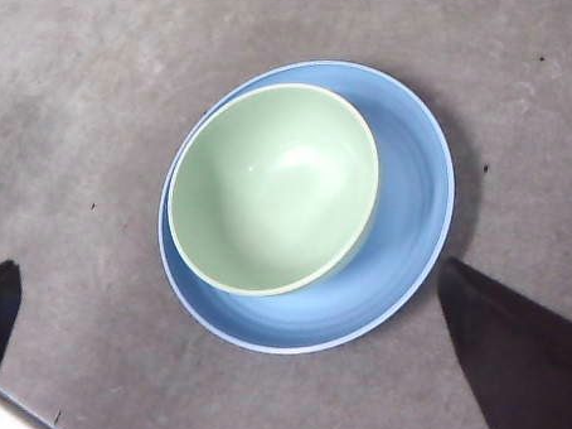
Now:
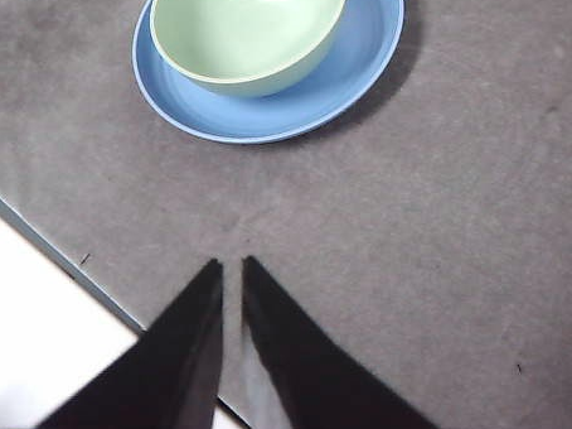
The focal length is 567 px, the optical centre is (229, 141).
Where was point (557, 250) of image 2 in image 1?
hidden
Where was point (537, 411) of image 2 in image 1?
out of view
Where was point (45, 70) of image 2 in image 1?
out of view
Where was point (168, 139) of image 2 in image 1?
[113, 276]
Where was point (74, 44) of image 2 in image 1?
[20, 202]
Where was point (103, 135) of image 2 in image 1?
[57, 286]
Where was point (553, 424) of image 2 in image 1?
out of view
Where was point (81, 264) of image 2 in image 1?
[55, 424]
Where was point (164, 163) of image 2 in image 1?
[113, 301]
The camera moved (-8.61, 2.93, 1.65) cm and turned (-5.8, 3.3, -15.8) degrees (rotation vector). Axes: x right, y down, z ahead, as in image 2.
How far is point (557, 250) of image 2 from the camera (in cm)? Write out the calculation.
Same point in image 1: hidden, so can't triangulate
Depth ~ 30.9 cm
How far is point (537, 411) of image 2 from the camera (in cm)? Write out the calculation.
Same point in image 1: out of view, so can't triangulate
Depth ~ 27.9 cm
